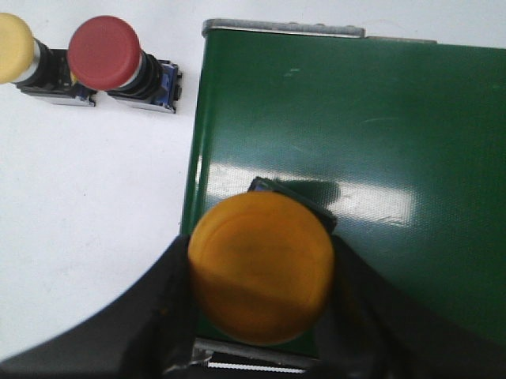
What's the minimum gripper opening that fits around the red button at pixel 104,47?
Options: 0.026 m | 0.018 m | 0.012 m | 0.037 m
0.037 m
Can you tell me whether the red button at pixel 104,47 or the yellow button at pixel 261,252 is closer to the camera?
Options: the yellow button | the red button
the yellow button
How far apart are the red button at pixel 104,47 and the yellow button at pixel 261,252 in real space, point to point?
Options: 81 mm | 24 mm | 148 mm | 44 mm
148 mm
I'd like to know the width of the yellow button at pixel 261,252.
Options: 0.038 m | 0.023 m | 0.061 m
0.038 m
